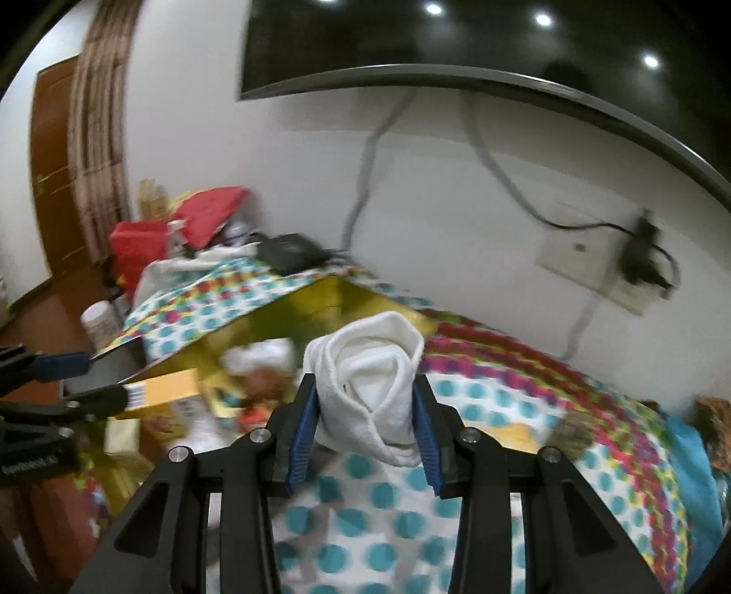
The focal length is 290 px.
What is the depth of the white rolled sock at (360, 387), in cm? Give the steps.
True span: about 3.2 cm
Edges: (315, 386), (412, 390)
Span in pixels = sqrt((412 - 315)^2 + (390 - 386)^2) = 97 px
Distance = focal length * true span / span in pixels = 290 * 3.2 / 97 = 9.6 cm
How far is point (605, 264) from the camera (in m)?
0.245
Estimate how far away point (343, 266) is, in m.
0.479
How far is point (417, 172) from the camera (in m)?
0.336
